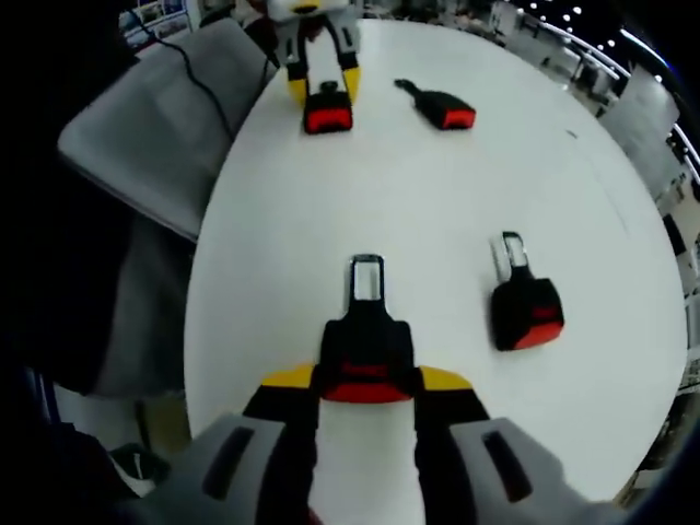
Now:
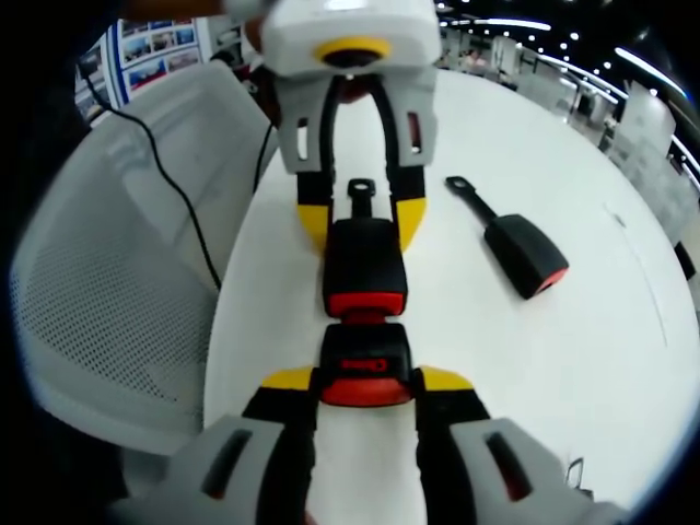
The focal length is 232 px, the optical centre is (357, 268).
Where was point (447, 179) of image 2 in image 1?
[396, 82]
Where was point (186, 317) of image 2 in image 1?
[208, 156]
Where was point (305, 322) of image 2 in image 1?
[289, 138]
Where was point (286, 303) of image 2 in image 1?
[278, 133]
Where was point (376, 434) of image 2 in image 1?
[327, 181]
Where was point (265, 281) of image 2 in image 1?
[265, 128]
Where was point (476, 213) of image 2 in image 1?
[411, 95]
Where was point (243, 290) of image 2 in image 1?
[250, 135]
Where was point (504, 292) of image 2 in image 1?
[424, 126]
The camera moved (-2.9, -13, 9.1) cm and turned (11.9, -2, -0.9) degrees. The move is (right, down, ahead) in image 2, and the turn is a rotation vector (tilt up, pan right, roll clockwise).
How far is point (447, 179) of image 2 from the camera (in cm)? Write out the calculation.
In image 1: (396, 82)
Lens distortion: too large to triangulate
Depth ≈ 22.8 cm
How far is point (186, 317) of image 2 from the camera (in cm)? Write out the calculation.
In image 1: (208, 156)
Lens distortion: too large to triangulate
Depth ≈ 14.9 cm
